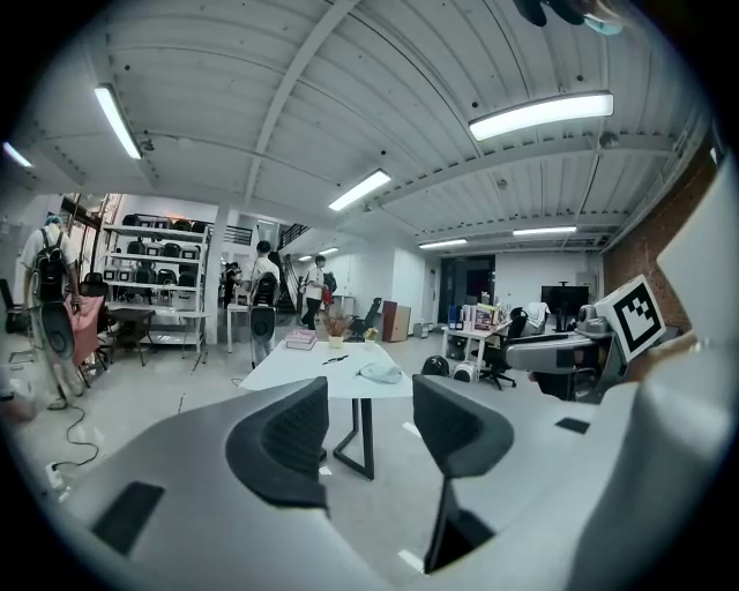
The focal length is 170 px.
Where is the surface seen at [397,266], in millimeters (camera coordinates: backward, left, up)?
(-4177, -687, 683)

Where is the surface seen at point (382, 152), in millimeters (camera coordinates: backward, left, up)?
(-1765, -159, 1713)

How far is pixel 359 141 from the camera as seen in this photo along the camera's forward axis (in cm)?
161.0

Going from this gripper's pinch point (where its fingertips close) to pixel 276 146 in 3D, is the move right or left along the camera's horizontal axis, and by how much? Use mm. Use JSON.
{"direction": "left", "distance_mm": 1154}

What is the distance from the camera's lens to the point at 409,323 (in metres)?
4.325

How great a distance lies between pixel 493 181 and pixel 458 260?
2993 mm

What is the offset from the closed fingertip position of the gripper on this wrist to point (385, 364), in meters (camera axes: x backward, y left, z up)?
(-0.802, -0.077, -0.332)

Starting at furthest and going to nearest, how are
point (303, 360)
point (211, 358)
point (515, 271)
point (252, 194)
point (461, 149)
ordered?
1. point (515, 271)
2. point (252, 194)
3. point (211, 358)
4. point (461, 149)
5. point (303, 360)

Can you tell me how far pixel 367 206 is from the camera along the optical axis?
2606 millimetres

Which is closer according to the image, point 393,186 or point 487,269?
point 393,186

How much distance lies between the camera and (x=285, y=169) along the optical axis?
207.7 centimetres

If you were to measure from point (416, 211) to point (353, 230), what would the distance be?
1828 millimetres

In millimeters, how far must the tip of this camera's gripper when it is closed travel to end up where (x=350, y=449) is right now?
1319

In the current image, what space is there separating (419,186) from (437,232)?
2090 millimetres

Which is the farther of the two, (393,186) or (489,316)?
(393,186)

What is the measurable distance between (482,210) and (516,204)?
645 millimetres

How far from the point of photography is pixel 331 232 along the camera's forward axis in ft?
14.070

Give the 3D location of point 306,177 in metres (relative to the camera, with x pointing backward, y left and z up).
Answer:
(-2.309, 0.974, 1.810)

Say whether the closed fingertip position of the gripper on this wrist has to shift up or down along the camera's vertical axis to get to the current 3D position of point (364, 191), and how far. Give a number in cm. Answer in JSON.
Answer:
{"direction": "up", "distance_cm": 136.0}

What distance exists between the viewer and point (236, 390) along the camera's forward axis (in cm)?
141.5

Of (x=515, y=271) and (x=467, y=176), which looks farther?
(x=515, y=271)

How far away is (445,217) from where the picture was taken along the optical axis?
130.27 inches

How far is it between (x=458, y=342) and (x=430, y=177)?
9.387ft

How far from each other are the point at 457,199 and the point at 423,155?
1.182m

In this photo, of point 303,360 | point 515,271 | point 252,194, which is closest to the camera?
point 303,360

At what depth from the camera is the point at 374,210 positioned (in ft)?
9.930

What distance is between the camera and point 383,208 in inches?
114.44
